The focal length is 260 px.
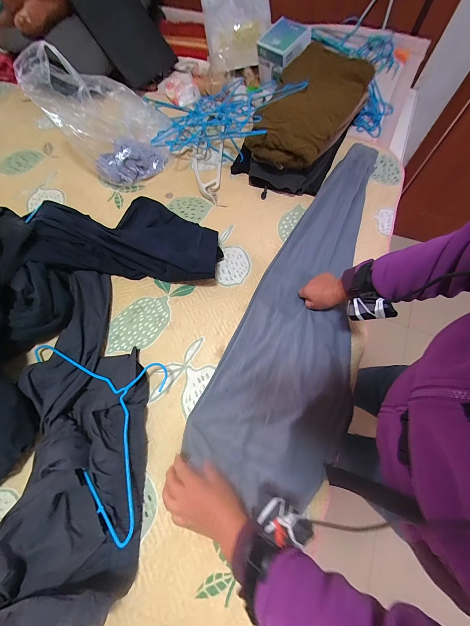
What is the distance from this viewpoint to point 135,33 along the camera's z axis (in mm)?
988

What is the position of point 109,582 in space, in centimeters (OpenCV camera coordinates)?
(-20.2, 43.1, 41.5)

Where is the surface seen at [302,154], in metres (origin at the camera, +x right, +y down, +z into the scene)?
(0.174, -0.410, 0.670)

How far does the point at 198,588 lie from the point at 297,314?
20.98 inches

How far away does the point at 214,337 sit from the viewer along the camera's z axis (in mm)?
608

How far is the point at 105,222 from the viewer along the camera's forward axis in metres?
0.77

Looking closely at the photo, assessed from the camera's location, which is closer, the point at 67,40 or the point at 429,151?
the point at 67,40

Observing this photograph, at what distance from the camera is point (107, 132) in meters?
0.78

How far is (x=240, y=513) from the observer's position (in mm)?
378

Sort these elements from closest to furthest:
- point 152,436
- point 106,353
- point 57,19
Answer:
point 152,436, point 106,353, point 57,19

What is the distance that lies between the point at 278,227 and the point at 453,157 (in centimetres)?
98.4

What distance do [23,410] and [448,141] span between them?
1634 millimetres

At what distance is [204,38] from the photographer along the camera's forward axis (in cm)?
104.2

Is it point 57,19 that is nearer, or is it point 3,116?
point 57,19

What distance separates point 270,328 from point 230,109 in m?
0.68

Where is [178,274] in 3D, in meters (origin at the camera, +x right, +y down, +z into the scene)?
(-0.135, -0.092, 0.622)

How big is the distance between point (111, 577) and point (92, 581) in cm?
2.8

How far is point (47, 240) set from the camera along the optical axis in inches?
24.44

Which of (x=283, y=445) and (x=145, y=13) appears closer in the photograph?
(x=283, y=445)

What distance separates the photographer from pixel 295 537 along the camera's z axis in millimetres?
319

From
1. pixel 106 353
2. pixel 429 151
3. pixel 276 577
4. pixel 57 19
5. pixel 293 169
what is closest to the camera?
pixel 276 577

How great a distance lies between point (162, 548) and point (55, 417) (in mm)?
308

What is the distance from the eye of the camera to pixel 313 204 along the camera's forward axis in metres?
0.73
